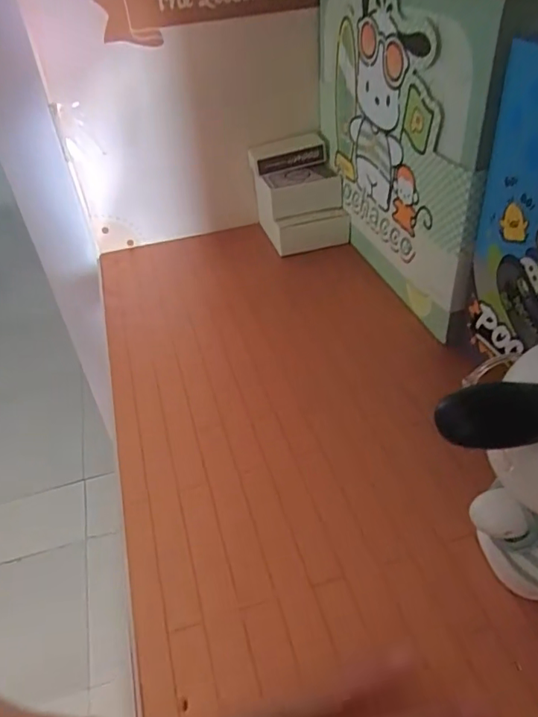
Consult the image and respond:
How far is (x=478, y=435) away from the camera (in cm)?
23.1

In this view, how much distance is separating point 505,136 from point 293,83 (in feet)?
1.65

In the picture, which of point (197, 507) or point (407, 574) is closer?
point (407, 574)

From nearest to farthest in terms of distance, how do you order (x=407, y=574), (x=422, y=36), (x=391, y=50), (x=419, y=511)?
(x=407, y=574) < (x=419, y=511) < (x=422, y=36) < (x=391, y=50)

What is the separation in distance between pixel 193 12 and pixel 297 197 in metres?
0.22

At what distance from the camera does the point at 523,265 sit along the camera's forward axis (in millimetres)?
369

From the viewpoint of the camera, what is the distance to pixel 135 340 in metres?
0.54

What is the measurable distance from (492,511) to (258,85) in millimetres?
673

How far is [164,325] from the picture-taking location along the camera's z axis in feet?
1.83

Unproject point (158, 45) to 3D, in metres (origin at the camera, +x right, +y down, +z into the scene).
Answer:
(-0.122, -0.344, 0.590)

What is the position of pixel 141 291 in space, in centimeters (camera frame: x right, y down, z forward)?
(-14.6, -7.6, 61.5)

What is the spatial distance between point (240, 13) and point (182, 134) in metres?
0.28

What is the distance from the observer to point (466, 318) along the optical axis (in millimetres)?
460

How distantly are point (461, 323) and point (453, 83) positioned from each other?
18.8 centimetres

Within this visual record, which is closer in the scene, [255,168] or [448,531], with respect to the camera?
[448,531]

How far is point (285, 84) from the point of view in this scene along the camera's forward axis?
794mm

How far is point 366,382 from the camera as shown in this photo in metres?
0.47

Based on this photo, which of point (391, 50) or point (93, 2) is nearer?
point (391, 50)

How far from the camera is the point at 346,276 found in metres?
0.61

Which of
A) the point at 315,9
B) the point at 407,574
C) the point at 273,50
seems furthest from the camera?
the point at 273,50

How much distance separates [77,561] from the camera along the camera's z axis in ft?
5.91

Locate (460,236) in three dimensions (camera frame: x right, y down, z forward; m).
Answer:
(0.151, -0.096, 0.423)

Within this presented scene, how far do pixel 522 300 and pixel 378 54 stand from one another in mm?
261
